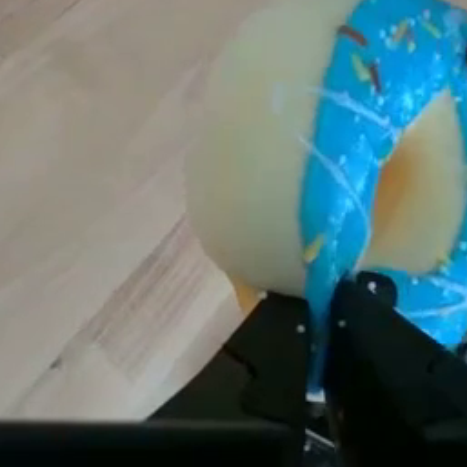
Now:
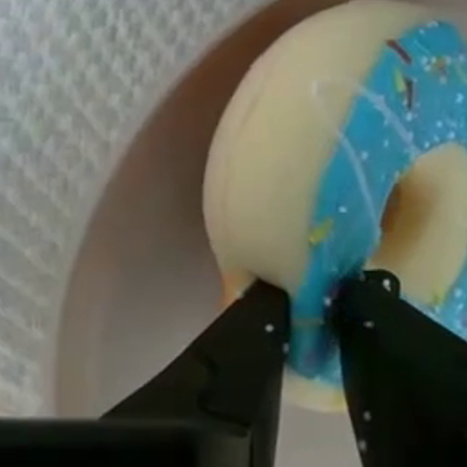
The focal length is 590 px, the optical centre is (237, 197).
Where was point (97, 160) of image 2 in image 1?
out of view
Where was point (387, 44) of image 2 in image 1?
moved
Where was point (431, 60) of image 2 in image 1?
moved
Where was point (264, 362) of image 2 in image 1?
on the gripper
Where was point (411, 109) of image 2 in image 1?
moved
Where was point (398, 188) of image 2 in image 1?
moved
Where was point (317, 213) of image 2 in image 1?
moved
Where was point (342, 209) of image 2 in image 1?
moved
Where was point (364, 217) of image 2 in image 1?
moved
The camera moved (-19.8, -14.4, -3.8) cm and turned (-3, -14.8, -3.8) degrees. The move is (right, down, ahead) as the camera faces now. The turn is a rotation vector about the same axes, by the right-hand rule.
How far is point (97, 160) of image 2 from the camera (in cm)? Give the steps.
In image 1: out of view, so can't triangulate
Depth by eye ≈ 12.2 cm
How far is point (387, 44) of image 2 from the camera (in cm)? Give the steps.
In image 1: it moved, so can't triangulate
Depth by eye ≈ 10.5 cm
